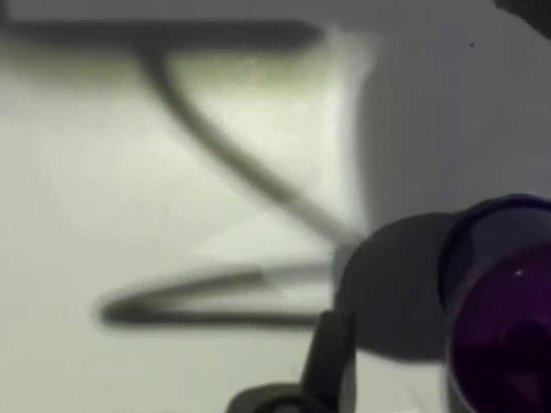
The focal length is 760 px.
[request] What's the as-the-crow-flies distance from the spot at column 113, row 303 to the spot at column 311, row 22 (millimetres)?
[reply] 98 millimeters
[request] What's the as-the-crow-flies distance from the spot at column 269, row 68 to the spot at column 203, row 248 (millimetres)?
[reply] 54 millimeters
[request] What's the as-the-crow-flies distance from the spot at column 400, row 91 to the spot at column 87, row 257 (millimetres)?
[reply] 99 millimeters
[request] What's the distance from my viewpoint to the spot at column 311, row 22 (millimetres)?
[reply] 200 millimeters
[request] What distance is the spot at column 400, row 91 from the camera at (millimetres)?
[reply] 201 millimeters
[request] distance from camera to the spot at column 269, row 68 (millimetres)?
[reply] 205 millimeters
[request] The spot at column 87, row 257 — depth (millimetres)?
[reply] 226 millimeters
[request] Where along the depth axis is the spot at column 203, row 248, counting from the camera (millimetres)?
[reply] 220 millimeters
